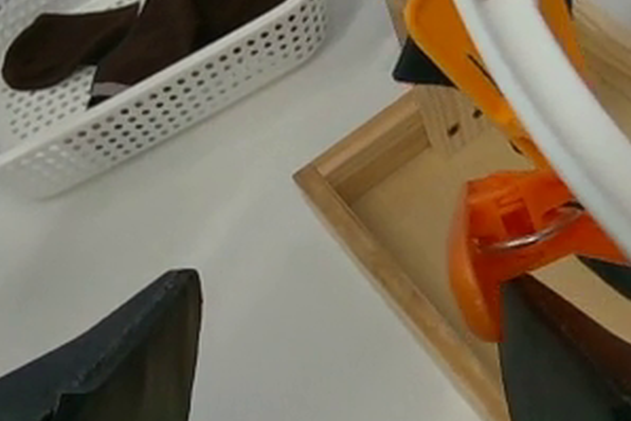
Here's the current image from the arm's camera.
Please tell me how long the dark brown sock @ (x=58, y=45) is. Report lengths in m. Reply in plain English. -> At its longest, the dark brown sock @ (x=58, y=45) measures roughly 0.128 m.
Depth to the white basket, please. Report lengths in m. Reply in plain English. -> From where the picture was taken, the white basket is about 0.578 m away.
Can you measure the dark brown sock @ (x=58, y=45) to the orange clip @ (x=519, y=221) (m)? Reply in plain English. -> The orange clip @ (x=519, y=221) lies at a distance from the dark brown sock @ (x=58, y=45) of about 0.664 m.
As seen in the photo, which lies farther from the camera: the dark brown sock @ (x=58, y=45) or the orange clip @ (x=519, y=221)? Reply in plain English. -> Ranking the dark brown sock @ (x=58, y=45) and the orange clip @ (x=519, y=221) by depth, the farther comes out as the dark brown sock.
